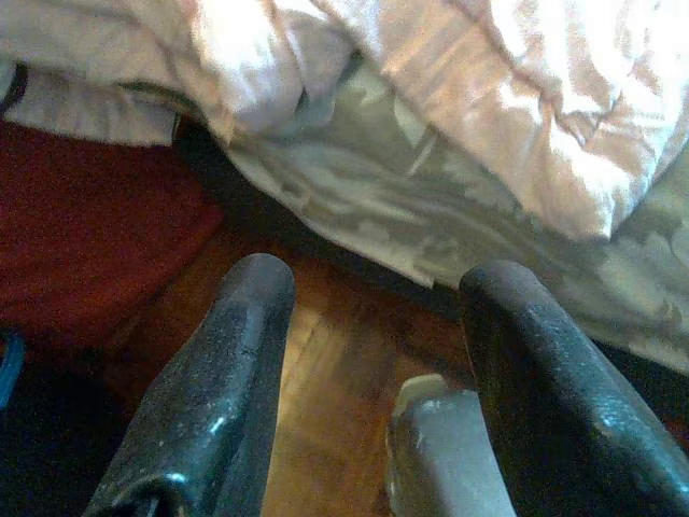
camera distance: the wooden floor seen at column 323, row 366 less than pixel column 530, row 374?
No

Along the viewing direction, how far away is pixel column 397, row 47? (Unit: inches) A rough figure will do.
10 inches

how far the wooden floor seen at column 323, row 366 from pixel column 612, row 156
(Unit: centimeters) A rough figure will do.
47 centimeters

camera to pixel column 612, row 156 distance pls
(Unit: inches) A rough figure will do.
9 inches

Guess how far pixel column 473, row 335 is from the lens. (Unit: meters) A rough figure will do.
0.10 meters

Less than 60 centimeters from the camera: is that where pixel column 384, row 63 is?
Yes

